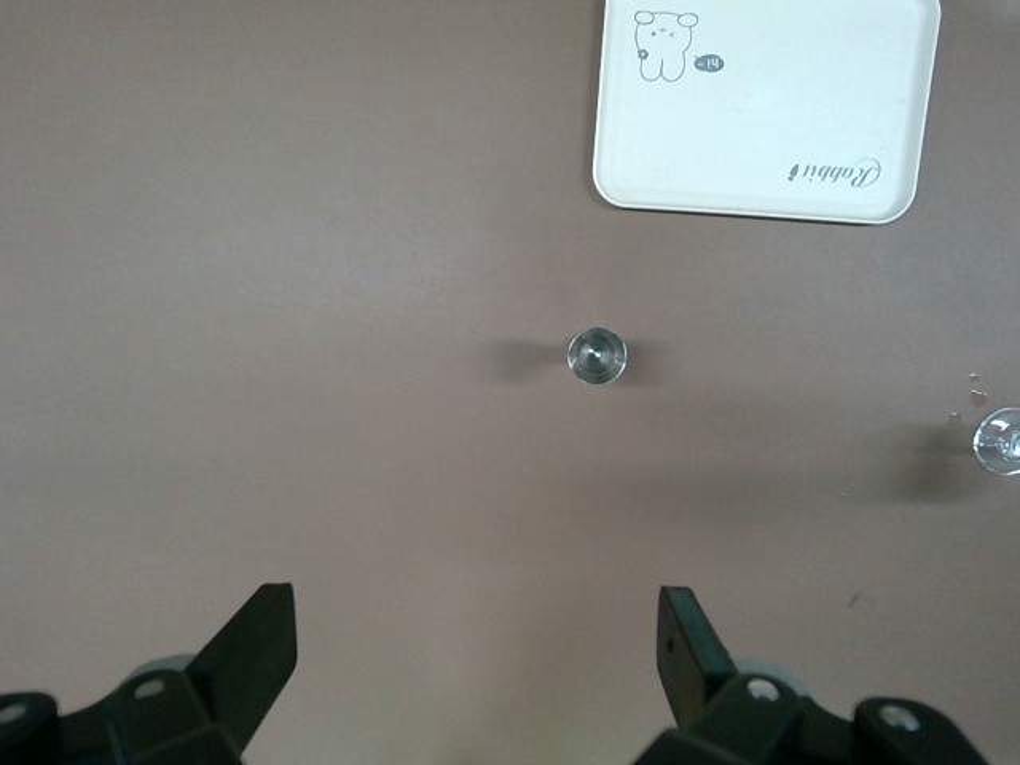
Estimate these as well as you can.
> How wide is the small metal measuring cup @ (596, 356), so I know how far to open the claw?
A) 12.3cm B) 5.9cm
B
